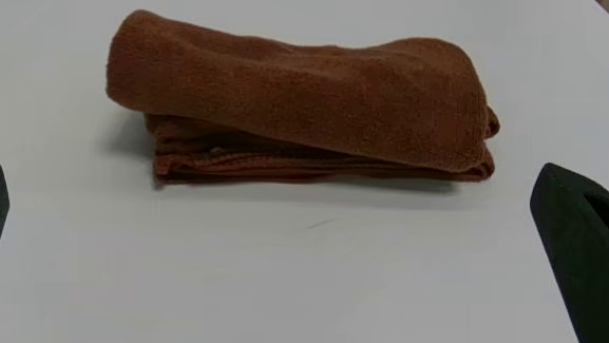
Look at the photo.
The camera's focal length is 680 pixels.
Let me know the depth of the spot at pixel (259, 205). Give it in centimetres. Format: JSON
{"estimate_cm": 30.2}
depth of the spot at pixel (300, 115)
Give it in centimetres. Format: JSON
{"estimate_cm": 29.3}
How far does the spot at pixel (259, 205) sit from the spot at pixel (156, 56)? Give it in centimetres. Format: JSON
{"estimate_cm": 7.8}
